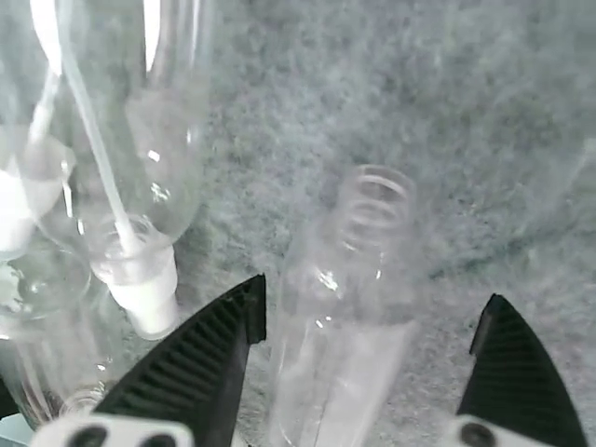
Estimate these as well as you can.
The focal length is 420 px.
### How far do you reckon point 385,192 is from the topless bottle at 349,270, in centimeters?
Around 3.0 centimeters.

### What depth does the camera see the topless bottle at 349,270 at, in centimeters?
It's about 13.8 centimeters away.

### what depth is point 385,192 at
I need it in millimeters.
The depth is 124 millimeters.

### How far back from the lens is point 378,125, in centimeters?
Depth: 11.2 centimeters.

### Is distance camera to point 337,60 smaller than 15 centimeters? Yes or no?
Yes

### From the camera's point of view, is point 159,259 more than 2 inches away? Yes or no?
Yes

